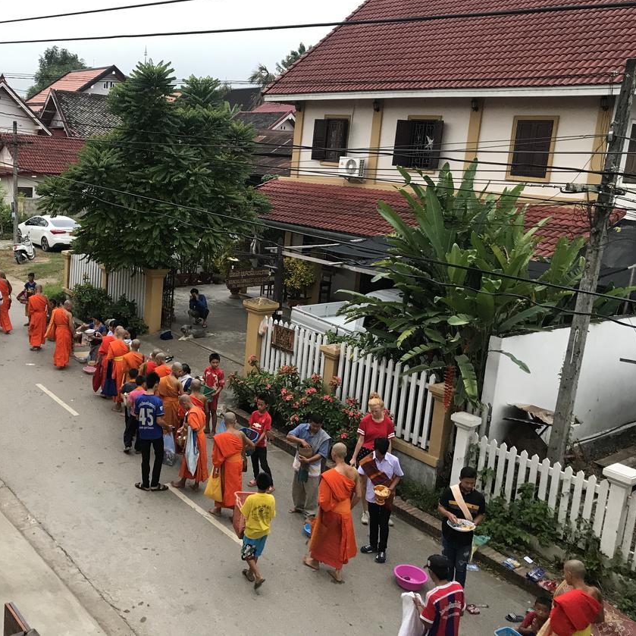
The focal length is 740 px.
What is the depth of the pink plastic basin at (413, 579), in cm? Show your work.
Edges: (394, 577), (428, 577)
Actual span ≈ 35.5 cm
Apparent span = 428 - 394 = 34 px
Distance from the camera = focal length · actual span / apparent span = 740 · 35.5 / 34 = 772.6 cm
